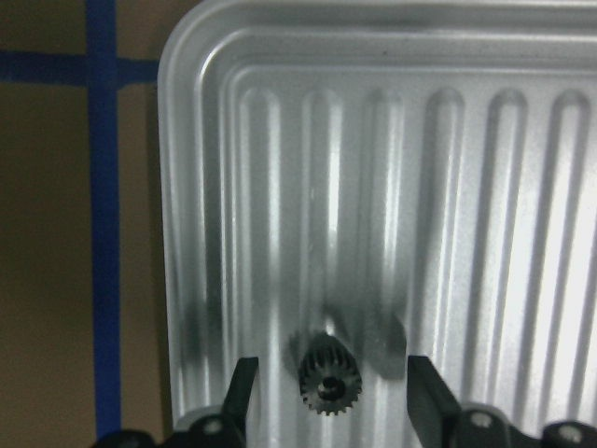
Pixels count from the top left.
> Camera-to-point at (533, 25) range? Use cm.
13.8 centimeters
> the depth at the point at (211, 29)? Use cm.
13.6 centimeters
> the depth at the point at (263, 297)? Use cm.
15.8 centimeters
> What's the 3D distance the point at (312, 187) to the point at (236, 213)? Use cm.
2.8 centimeters
